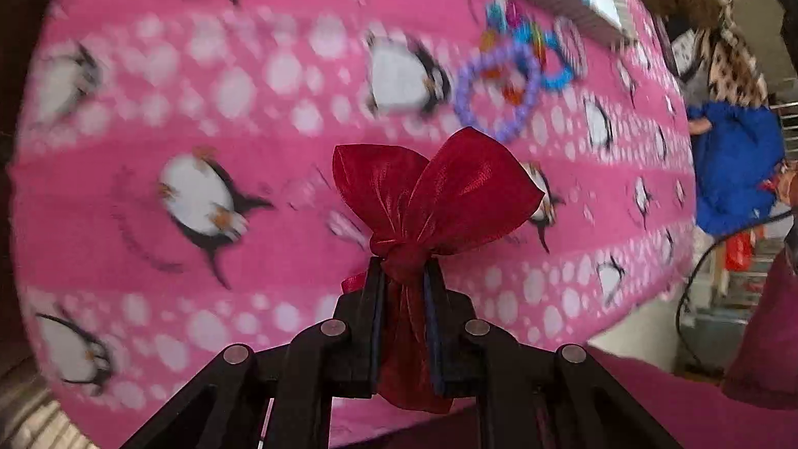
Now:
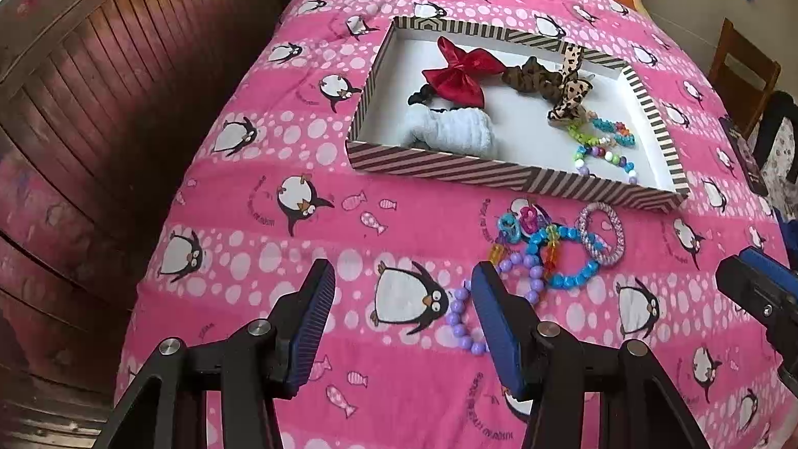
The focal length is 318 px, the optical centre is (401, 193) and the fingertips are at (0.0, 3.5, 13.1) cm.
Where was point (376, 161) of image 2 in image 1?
out of view
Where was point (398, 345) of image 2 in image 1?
[405, 138]
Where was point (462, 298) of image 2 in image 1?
[467, 77]
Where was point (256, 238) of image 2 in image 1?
[181, 19]
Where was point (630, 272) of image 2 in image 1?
[591, 89]
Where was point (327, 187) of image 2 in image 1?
out of view
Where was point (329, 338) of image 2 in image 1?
[313, 140]
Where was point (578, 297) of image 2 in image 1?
[558, 100]
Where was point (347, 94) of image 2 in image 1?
out of view
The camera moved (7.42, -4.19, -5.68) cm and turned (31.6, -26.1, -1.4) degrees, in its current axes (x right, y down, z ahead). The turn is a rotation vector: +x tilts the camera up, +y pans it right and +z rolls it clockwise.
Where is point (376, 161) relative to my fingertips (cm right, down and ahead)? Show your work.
In image 1: out of view, so can't triangulate
Estimated depth: about 25.1 cm
Right of the camera = (x - centre x) * depth / focal length = (376 - 401) * 25.1 / 318 = -2.0 cm
Down from the camera = (y - centre y) * depth / focal length = (161 - 193) * 25.1 / 318 = -2.5 cm
Offset = (right, down, depth) - fingertips = (-2.0, -2.5, 25.1) - (0.0, 3.5, 13.1) = (-2.0, -6.0, 12.0) cm
Between the fingers? no
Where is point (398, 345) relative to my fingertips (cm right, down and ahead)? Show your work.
In image 1: (405, 138)
Lens distortion: small
Corrected for the turn = (405, 138) rotated by (-31.6, 26.1, 1.4) degrees = (571, 331)
Parallax in x = 571 - 398 = 173 px
Pixels from centre = 571 - 401 = 170 px
Depth = (focal length * move right - pixels from centre * move ahead) / parallax = (318 * 7.42 - 170 * (-5.68)) / 173 = (2359.56 - (-965.6)) / 173 = 3325.16 / 173 = 19.2 cm
Right of the camera: about -0.2 cm
Down from the camera: about 10.0 cm
Offset = (right, down, depth) - fingertips = (-0.2, 10.0, 19.2) - (0.0, 3.5, 13.1) = (-0.2, 6.5, 6.1) cm
Between the fingers? no
